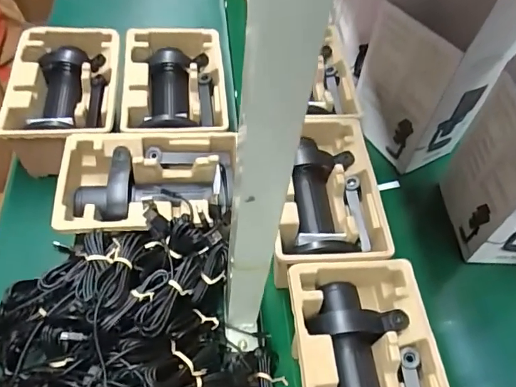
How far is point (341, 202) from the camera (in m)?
0.591
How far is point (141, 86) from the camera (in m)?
0.672
